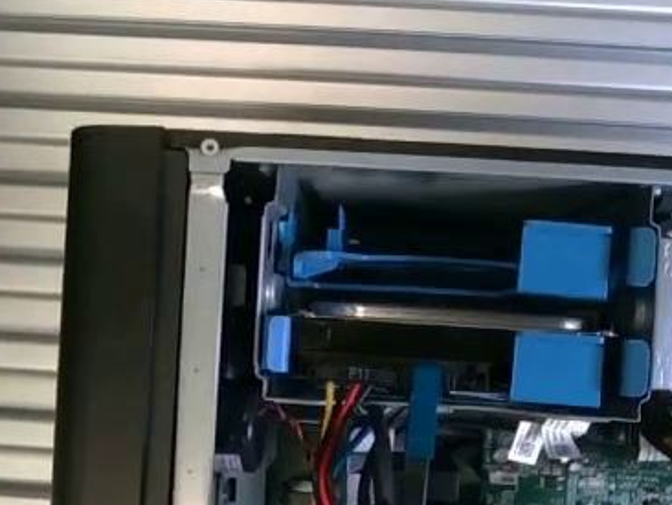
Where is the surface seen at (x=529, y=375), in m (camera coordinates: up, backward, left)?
(-0.036, -0.209, -0.057)

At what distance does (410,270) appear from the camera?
9.54 inches

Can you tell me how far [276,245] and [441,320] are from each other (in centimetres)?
6.0

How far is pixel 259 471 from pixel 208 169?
0.385 ft

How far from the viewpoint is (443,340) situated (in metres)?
0.216

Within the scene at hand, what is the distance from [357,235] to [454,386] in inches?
2.69

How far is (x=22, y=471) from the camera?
0.378m

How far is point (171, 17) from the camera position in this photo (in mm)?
396

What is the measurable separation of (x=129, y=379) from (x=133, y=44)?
24.7 centimetres

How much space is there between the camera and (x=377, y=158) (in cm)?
20.4

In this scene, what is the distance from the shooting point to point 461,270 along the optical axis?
0.787 ft

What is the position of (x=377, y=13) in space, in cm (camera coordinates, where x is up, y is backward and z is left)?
(12.3, -38.9, -2.2)

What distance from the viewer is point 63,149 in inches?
15.45

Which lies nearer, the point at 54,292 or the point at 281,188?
the point at 281,188

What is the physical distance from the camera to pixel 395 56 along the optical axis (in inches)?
15.24

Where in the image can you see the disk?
(445, 318)

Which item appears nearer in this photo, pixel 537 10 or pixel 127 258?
pixel 127 258

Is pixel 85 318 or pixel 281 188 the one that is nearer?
pixel 85 318
